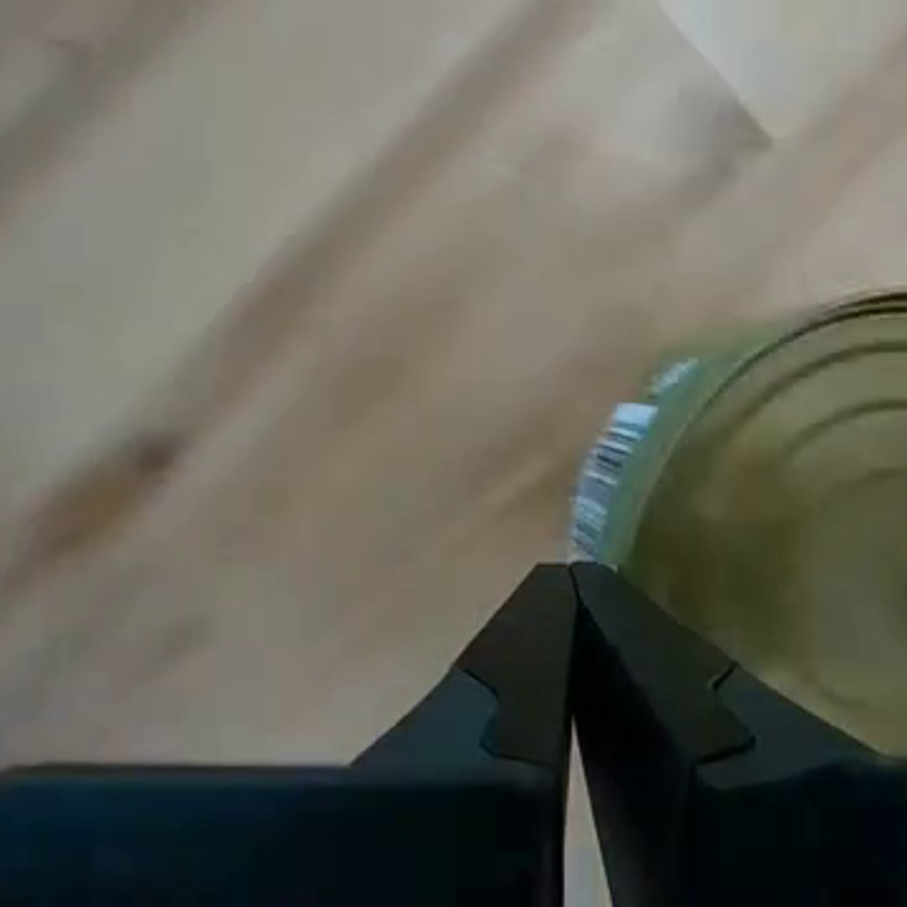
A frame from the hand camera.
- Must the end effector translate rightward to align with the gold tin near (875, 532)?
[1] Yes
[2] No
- 1
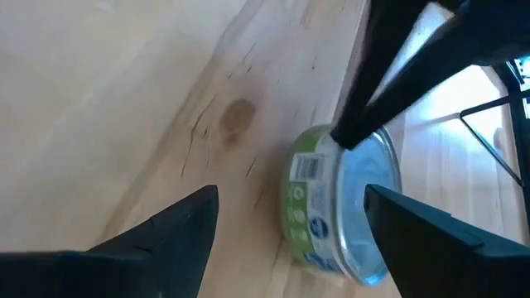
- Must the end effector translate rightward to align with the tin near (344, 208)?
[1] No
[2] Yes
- 2
